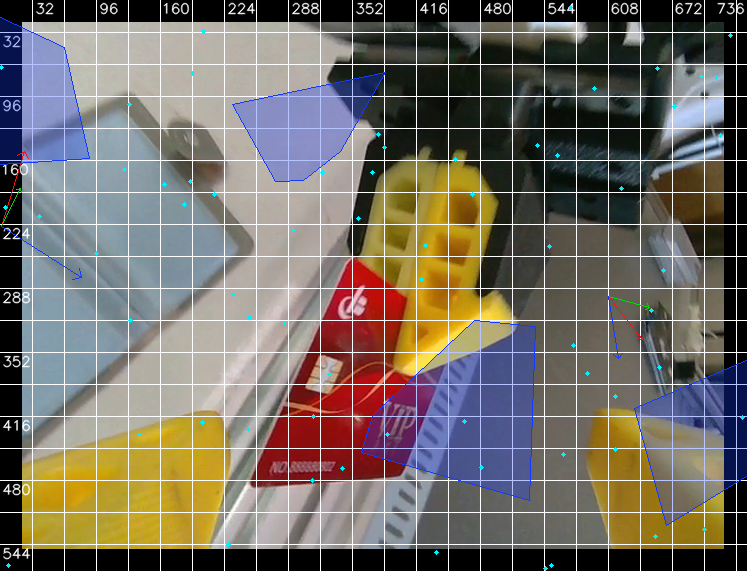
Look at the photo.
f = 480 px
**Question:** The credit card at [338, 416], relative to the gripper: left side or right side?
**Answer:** Left

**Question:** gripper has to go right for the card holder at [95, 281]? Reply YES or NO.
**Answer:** NO

